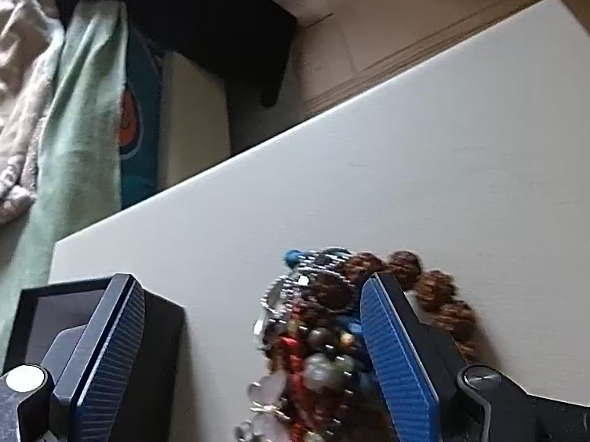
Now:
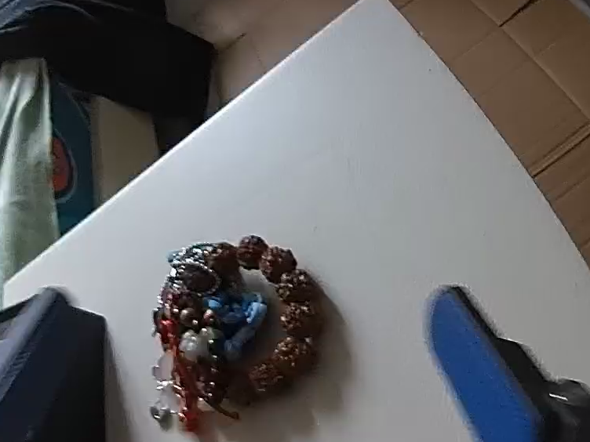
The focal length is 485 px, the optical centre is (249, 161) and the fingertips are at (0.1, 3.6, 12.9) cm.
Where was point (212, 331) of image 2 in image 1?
[350, 361]
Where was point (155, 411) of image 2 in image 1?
[241, 432]
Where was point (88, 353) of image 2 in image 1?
[162, 349]
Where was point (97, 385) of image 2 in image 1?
[167, 388]
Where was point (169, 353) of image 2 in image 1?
[283, 374]
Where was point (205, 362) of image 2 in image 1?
[335, 395]
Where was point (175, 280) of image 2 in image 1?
[302, 289]
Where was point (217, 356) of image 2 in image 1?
[352, 391]
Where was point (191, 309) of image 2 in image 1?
[325, 329]
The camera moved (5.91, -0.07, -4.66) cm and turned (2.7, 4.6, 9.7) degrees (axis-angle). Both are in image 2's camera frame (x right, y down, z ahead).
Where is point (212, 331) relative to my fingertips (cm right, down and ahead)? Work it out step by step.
In image 1: (350, 361)
Lens distortion: too large to triangulate
Depth by eye: about 22.8 cm
Right of the camera: about -1.8 cm
Down from the camera: about 8.3 cm
From the fingertips = (right, down, depth) - fingertips = (-1.8, 8.3, 22.8) - (0.1, 3.6, 12.9) = (-1.9, 4.7, 9.9) cm
Between the fingers? no
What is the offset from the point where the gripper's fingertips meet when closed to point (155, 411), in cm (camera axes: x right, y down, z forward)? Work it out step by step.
In image 1: (241, 432)
Lens distortion: too large to triangulate
Depth by eye: about 25.8 cm
Right of the camera: about -5.6 cm
Down from the camera: about 14.9 cm
From the fingertips = (right, down, depth) - fingertips = (-5.6, 14.9, 25.8) - (0.1, 3.6, 12.9) = (-5.7, 11.3, 12.9) cm
Between the fingers? no
